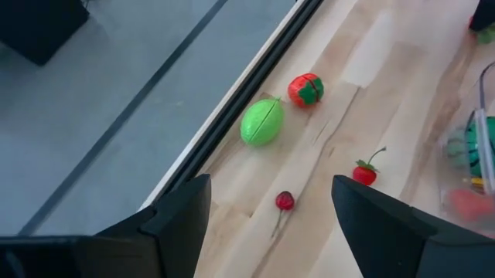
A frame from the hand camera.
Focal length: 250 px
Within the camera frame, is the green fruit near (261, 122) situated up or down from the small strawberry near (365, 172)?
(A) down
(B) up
B
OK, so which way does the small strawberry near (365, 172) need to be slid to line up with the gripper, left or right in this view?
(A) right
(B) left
B
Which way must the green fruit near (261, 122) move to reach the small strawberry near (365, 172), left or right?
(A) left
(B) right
B
